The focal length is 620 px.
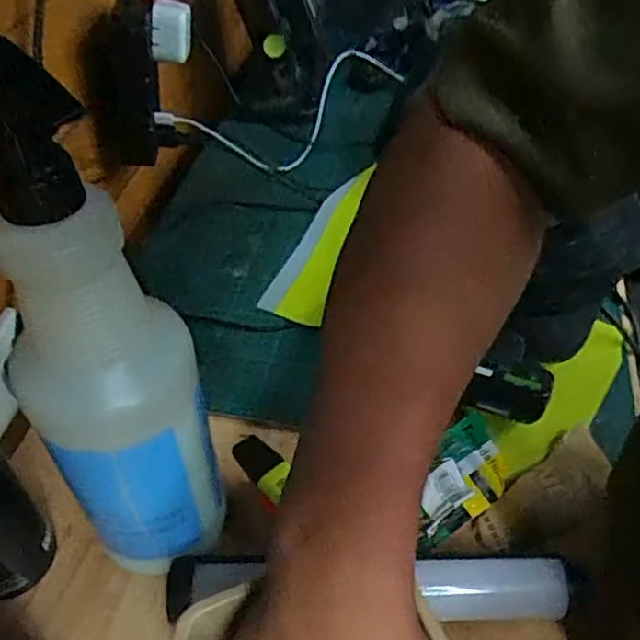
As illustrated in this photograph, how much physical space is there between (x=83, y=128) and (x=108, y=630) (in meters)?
0.417

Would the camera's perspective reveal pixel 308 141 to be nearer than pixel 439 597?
No

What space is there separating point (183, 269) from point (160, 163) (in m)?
0.126

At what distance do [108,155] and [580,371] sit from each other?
45.9 centimetres

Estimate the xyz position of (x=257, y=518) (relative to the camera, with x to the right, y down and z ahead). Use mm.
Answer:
(-41, 130, 392)

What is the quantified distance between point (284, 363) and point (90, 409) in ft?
0.801

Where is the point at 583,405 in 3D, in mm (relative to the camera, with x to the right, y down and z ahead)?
(197, 66, 465)

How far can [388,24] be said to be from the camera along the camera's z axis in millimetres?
853

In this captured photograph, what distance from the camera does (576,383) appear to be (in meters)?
0.476

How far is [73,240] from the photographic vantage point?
0.755 ft

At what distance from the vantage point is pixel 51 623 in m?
0.358

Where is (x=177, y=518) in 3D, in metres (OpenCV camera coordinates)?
(-0.080, 0.111, 0.334)

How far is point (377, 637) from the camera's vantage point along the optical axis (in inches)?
8.32

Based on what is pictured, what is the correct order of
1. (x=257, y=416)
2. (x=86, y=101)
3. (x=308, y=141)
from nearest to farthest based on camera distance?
(x=257, y=416) → (x=86, y=101) → (x=308, y=141)

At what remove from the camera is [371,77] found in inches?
33.35

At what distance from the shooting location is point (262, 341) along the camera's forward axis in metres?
0.516

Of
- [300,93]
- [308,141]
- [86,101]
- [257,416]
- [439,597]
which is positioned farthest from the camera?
[300,93]

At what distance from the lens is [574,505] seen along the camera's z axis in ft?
1.342

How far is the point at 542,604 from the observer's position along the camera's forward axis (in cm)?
33.9

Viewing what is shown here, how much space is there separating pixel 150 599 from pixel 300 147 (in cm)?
52.2

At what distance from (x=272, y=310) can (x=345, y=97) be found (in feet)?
1.286

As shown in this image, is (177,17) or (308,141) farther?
(308,141)

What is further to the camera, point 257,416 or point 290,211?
point 290,211
